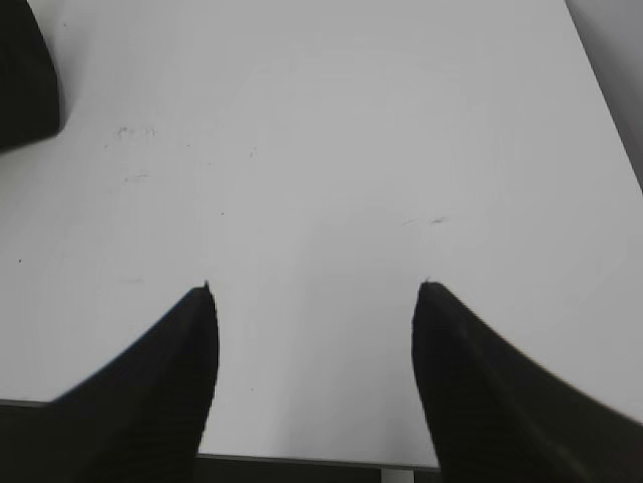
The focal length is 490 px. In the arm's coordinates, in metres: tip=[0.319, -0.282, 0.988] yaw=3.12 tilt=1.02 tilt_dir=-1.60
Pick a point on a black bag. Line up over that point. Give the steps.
Black bag: pixel (25, 82)
Where the gripper would land: (313, 463)
Error right in the picture ≈ -0.225 m
Error up in the picture ≈ 0.273 m
Picture right, in the arm's axes = (cos(yaw), sin(yaw)) = (cos(3.12), sin(3.12)) = (-1.000, 0.022)
Picture up, in the arm's axes = (-sin(yaw), cos(yaw)) = (-0.022, -1.000)
Move = error right × picture right + error up × picture up = -0.225 × (-1.000, 0.022) + 0.273 × (-0.022, -1.000) = (0.219, -0.278) m
New position = tip + move = (0.319, -0.282) + (0.219, -0.278) = (0.538, -0.560) m
Distance to move = √(0.219² + (-0.278)²) = 0.354 m
Lined up to begin with (within 0.02 m)? 0.354 ≥ 0.02, so no
